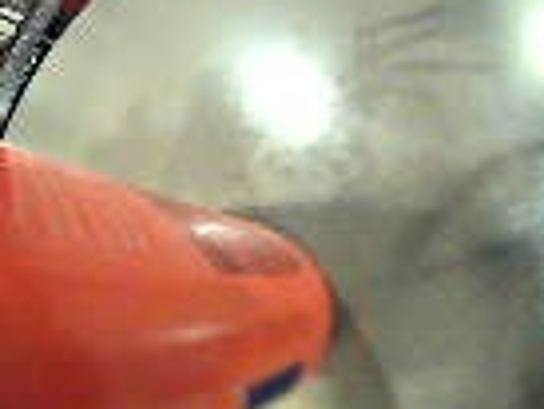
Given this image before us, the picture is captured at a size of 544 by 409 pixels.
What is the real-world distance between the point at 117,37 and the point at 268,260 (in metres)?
0.299

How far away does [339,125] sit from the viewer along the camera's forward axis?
116 mm

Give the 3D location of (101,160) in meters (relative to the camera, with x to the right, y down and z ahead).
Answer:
(-0.126, -0.034, 0.199)

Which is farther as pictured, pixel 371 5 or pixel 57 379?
pixel 371 5

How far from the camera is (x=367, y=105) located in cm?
11.2

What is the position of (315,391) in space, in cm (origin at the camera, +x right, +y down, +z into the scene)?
(1.7, 6.5, 9.4)

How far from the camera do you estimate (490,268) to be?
8.0cm

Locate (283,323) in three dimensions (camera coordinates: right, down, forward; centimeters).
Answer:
(0.3, 2.7, 6.5)

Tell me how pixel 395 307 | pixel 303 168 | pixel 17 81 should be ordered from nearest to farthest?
pixel 395 307
pixel 303 168
pixel 17 81

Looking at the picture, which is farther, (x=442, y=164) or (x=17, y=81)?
(x=17, y=81)

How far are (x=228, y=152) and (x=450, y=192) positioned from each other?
0.095 metres

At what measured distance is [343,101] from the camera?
11.7 cm

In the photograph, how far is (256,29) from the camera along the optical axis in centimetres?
15.3

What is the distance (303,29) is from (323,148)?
6.8 centimetres

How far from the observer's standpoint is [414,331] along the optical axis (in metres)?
0.085

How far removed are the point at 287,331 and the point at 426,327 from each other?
50 mm

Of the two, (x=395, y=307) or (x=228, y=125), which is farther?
(x=228, y=125)

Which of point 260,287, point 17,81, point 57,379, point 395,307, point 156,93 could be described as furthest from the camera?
point 17,81

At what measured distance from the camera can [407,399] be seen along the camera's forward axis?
0.263 ft

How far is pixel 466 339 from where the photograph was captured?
0.077 m

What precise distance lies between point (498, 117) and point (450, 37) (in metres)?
0.039

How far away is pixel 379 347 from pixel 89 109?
286 millimetres

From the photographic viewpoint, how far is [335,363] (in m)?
0.094
